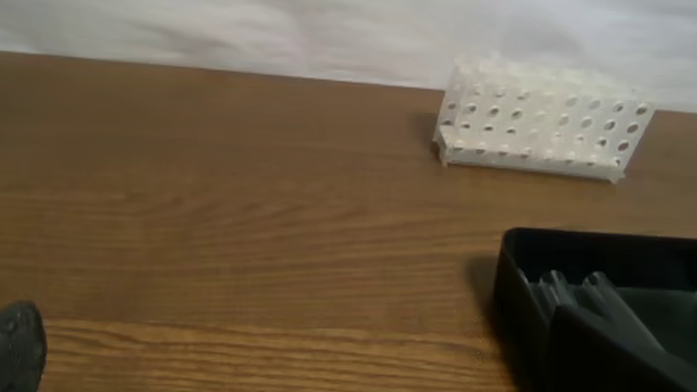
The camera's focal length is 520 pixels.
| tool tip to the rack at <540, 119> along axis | 36.4 cm |
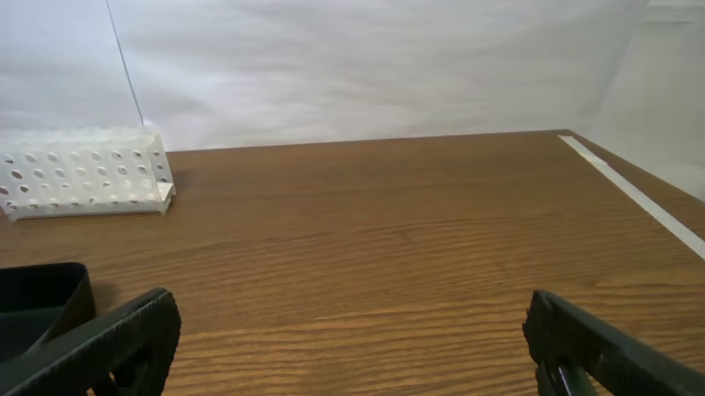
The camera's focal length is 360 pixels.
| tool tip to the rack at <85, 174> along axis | 26.8 cm |
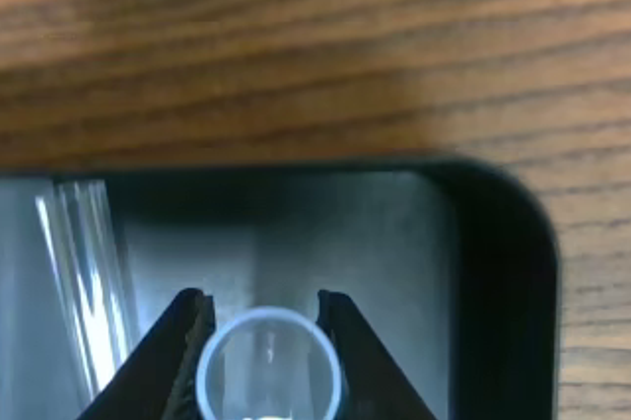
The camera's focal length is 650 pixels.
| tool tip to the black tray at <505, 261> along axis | 4.4 cm |
